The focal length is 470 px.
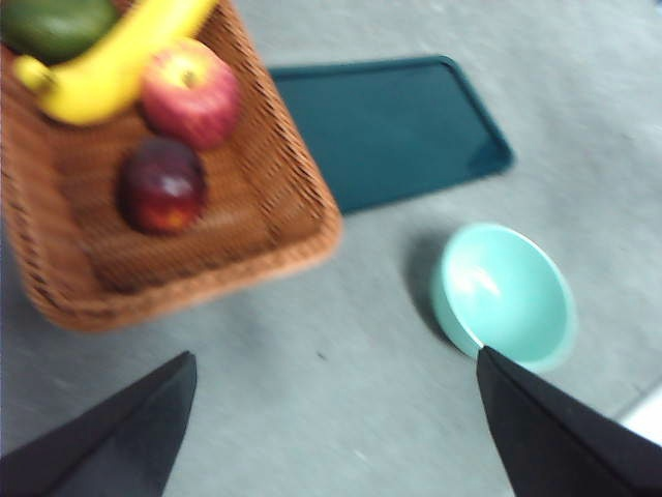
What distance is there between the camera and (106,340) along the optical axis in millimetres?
312

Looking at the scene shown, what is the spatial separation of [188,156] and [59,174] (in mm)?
99

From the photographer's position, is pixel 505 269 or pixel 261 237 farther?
pixel 505 269

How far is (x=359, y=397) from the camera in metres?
0.357

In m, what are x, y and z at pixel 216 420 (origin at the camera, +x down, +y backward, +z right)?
(0.115, -0.315, -0.082)

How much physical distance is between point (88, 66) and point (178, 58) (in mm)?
61

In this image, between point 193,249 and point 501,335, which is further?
point 501,335

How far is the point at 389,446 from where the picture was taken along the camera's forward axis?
348mm

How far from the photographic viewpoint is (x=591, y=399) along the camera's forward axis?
17.06 inches

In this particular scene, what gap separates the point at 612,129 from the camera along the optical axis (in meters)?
0.639

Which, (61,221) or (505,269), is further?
(505,269)

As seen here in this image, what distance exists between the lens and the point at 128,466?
0.090 meters

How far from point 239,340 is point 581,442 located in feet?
0.951

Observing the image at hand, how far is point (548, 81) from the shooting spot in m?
0.635

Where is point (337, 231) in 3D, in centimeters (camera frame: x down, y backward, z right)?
(-1.3, -33.8, -0.1)

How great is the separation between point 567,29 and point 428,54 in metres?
0.297

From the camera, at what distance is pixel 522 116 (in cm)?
58.0

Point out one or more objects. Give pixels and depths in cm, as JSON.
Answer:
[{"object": "green fruit", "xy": [53, 22], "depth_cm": 33.3}, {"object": "red apple", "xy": [190, 93], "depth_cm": 32.9}, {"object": "wicker basket", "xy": [300, 197], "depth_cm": 35.5}, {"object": "desk", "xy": [341, 342], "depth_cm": 37.0}]
